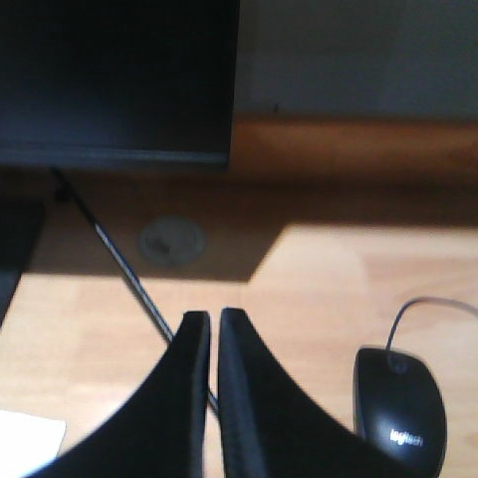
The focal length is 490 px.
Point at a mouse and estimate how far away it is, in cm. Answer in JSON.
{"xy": [401, 408], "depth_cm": 34.4}
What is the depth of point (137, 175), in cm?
56.4
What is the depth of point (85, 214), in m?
0.513
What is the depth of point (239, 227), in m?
0.513
